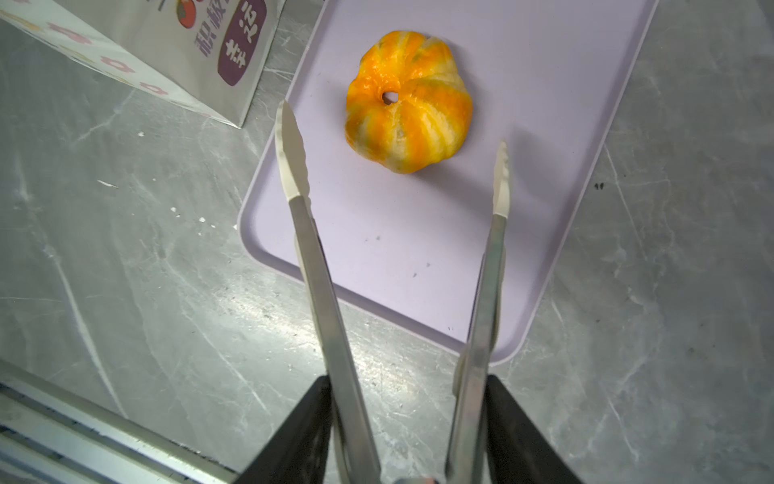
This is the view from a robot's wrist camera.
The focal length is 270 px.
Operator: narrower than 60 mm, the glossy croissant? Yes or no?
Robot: No.
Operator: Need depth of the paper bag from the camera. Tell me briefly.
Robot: Estimated at 168 mm.
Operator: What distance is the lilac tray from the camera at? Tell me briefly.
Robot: 250 mm.
